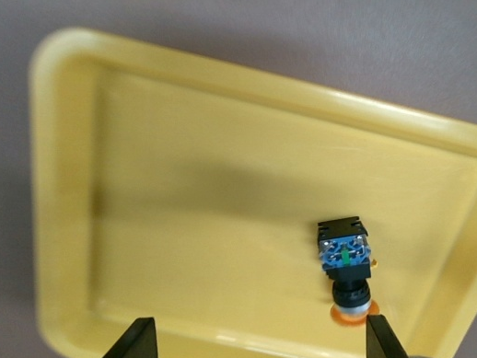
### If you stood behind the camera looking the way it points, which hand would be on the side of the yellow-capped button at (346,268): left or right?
Right

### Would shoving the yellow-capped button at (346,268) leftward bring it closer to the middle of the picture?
Yes

